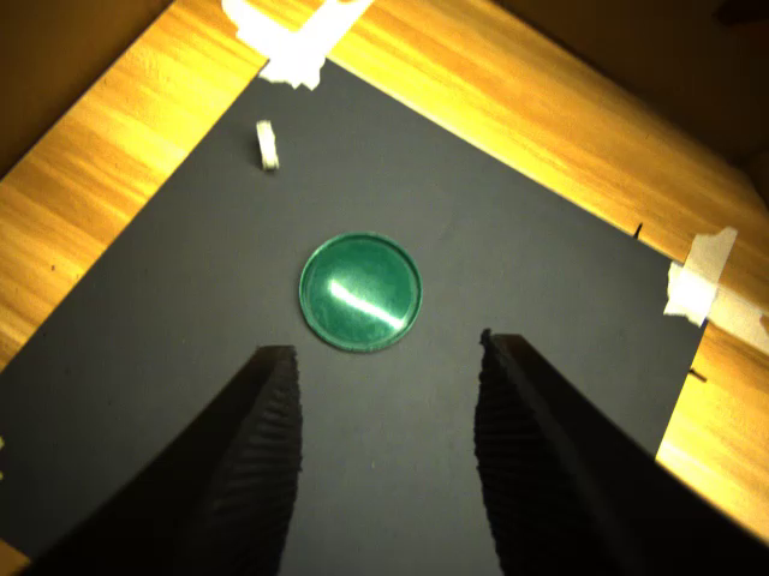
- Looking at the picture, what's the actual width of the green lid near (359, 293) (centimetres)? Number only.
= 6.7
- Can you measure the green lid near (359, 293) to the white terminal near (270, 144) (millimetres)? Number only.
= 93
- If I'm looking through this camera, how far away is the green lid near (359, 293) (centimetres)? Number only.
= 39.6
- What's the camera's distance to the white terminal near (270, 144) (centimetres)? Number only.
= 39.3
